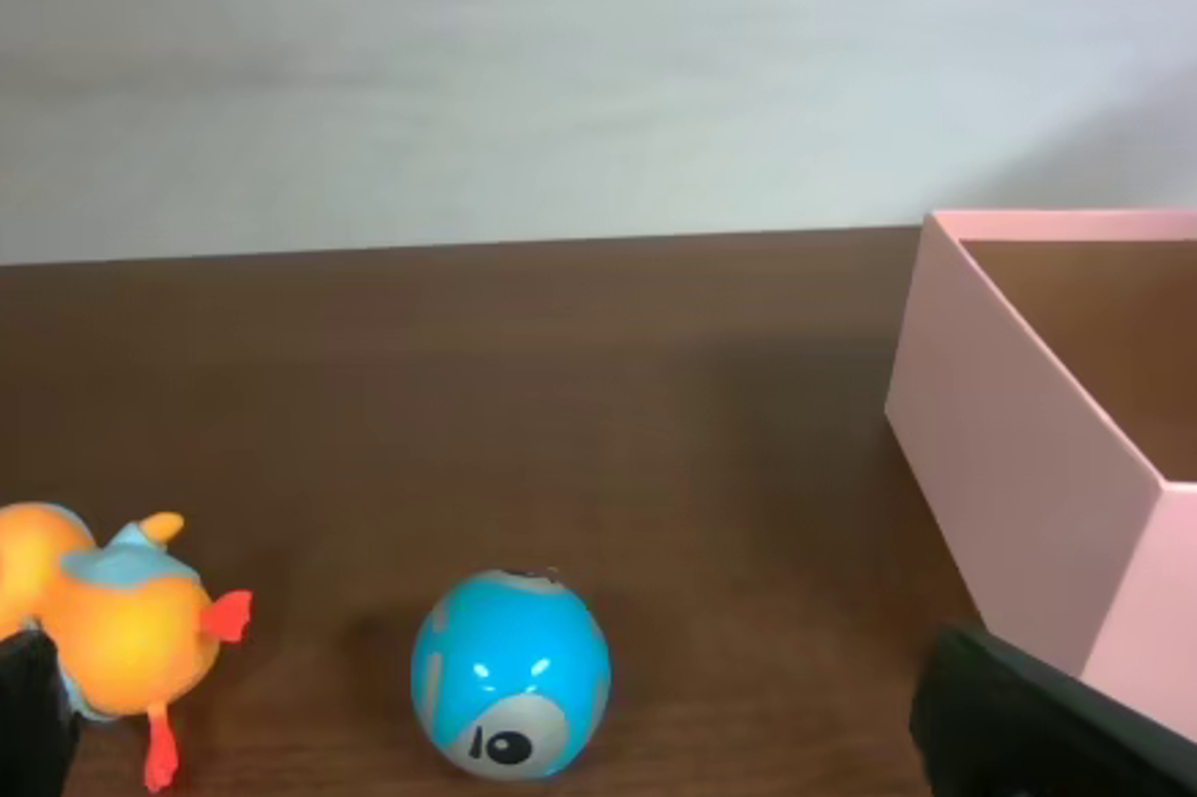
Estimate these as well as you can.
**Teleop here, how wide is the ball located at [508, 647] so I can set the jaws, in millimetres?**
56 mm

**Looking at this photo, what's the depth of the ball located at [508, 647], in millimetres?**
244 mm

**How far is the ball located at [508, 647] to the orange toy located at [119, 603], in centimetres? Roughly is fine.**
12 cm

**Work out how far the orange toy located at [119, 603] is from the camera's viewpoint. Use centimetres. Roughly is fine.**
27 cm

